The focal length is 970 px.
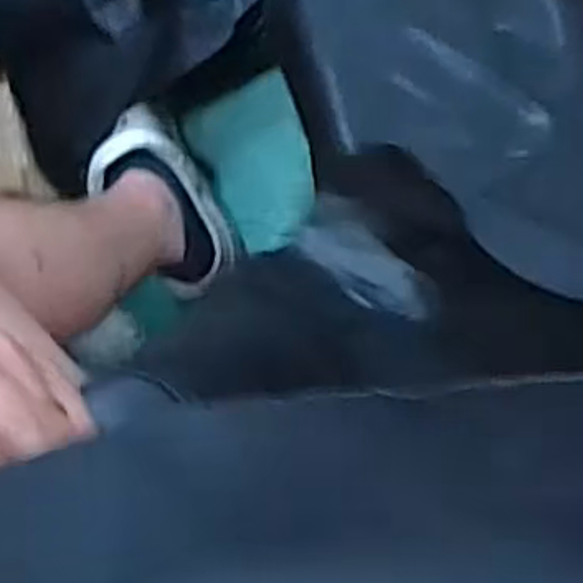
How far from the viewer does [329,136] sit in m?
0.752

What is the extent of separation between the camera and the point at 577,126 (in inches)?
27.71

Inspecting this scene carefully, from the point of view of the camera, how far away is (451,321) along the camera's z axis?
638mm

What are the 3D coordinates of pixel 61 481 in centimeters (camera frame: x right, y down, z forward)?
(-5.3, 4.4, 22.9)

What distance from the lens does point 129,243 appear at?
77.1cm

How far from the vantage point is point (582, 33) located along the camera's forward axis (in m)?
0.694

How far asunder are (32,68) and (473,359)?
51.1 centimetres

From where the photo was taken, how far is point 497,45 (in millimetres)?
717

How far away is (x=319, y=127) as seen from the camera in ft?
2.510

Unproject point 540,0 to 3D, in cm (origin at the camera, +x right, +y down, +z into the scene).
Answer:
(17.9, -20.6, 70.0)

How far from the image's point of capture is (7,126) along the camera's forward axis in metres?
0.942

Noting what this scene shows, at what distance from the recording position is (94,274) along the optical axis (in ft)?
2.252

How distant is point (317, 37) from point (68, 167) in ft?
0.993

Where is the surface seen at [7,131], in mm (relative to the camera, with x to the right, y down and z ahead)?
(-257, -144, 941)
